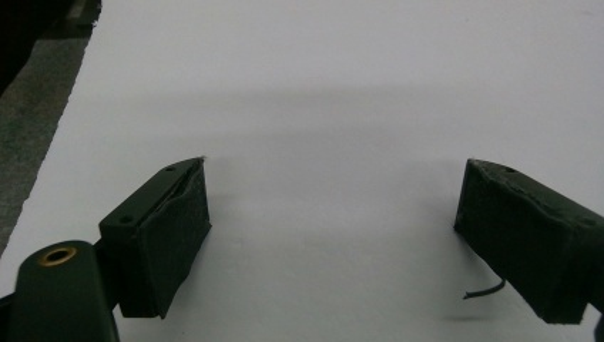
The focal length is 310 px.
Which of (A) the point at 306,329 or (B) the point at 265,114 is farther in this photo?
(B) the point at 265,114

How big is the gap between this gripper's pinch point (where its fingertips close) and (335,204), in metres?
0.029

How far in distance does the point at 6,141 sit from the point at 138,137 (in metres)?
1.055

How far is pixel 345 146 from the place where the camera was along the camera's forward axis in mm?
154

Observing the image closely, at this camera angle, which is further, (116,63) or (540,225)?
(116,63)

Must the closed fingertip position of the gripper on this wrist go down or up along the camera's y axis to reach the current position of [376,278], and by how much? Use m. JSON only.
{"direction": "down", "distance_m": 0.036}

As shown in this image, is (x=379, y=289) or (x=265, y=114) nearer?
(x=379, y=289)

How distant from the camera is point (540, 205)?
2.85 inches

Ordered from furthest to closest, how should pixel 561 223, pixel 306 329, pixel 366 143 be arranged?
pixel 366 143 > pixel 306 329 > pixel 561 223

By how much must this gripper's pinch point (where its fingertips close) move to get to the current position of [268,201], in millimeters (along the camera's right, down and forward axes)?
(-25, 6, 28)

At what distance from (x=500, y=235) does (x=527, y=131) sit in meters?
0.102

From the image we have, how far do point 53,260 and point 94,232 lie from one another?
0.058 meters

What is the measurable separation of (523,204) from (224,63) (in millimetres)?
161

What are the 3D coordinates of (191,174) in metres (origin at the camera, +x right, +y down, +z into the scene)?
(-0.034, 0.001, 0.094)

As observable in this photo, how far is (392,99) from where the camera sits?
167mm

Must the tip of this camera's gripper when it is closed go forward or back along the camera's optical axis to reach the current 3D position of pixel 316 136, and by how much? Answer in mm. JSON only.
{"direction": "forward", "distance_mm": 44}

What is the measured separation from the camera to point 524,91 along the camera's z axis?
16.9 cm

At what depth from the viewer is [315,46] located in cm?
18.5

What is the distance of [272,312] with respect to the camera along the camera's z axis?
120mm

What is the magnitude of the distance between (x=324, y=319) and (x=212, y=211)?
2.58 inches

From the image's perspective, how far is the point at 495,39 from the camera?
187 mm

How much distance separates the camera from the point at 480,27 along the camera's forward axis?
0.191 metres

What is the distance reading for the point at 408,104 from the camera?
0.166 m

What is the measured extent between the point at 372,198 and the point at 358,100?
5.7 centimetres

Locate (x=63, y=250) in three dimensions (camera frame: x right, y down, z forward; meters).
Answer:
(-0.052, 0.017, 0.067)

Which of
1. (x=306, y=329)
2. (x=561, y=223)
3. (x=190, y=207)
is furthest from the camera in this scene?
(x=306, y=329)

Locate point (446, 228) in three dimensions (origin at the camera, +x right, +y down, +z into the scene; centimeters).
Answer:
(5.5, 2.2, 11.8)
